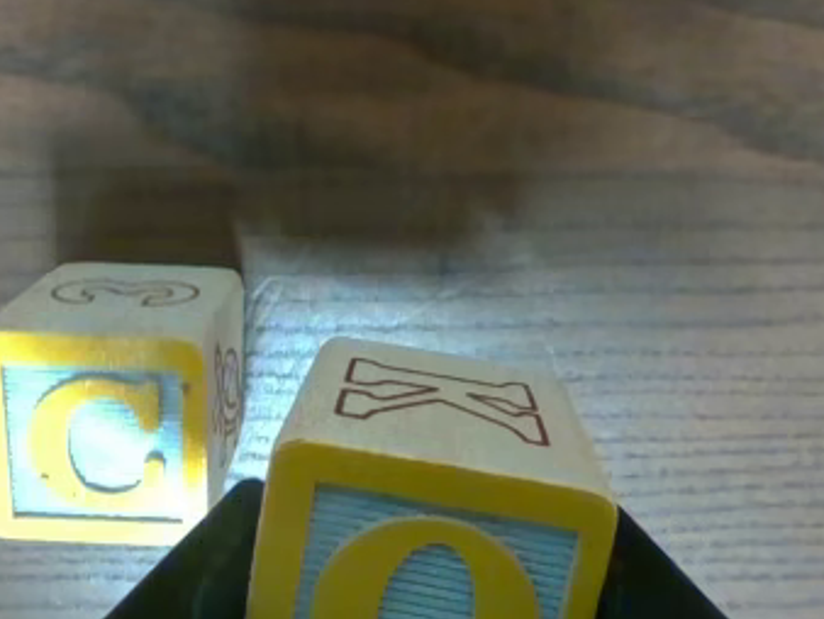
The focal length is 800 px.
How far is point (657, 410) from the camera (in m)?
0.137
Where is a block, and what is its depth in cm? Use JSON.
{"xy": [437, 503], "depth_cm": 6.9}
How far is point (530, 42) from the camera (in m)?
0.120
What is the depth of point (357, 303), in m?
0.130
